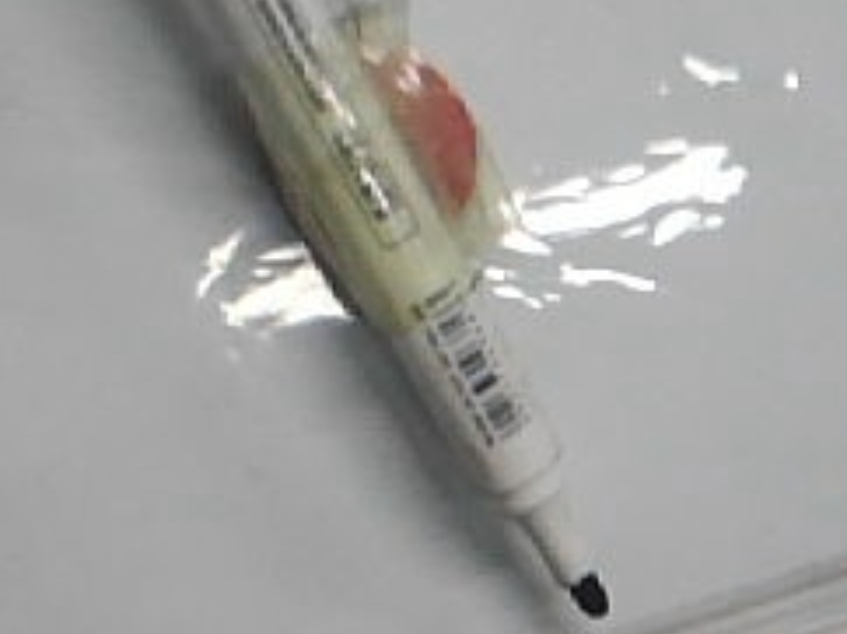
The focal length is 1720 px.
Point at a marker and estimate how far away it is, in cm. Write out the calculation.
Position in the image: (358, 197)
Edges: (295, 214), (408, 152)
Apparent size = sqrt((408 - 295)^2 + (214 - 152)^2) = 129 px
Real size: about 1.8 cm
Depth = focal length * real size / apparent size = 1720 * 1.8 / 129 = 24.0 cm
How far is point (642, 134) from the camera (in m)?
0.265
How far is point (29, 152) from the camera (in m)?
0.249
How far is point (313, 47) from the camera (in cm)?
22.7
